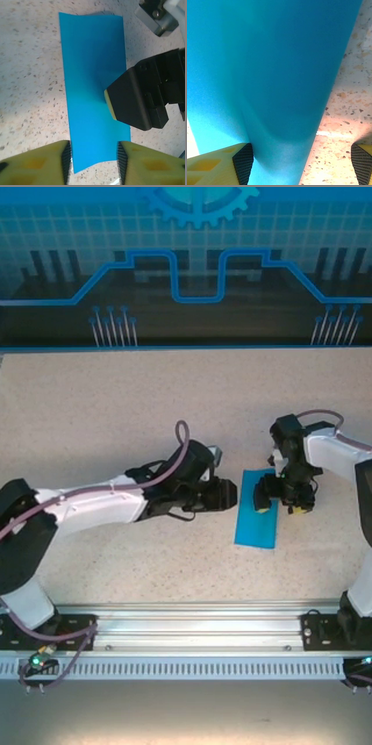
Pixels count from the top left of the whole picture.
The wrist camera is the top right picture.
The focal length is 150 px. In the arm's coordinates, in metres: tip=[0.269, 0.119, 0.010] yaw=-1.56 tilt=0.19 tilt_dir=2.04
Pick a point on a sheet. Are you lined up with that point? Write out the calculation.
Sheet: pixel (261, 69)
Spot straight below the gripper: (303, 149)
Error right in the image ≈ -0.019 m
Error up in the image ≈ 0.051 m
Image right, in the arm's axes = (cos(yaw), sin(yaw)) = (cos(-1.56), sin(-1.56)) = (0.011, -1.000)
Image up, in the arm's axes = (-sin(yaw), cos(yaw)) = (1.000, 0.011)
Move = error right × image right + error up × image up = -0.019 × (0.011, -1.000) + 0.051 × (1.000, 0.011) = (0.051, 0.020) m
Goal = tip + move = (0.269, 0.119) + (0.051, 0.020) = (0.320, 0.139) m
Distance to move = √(0.051² + 0.020²) = 0.055 m
Lined up (within 0.02 m)? 0.055 ≥ 0.02, so no
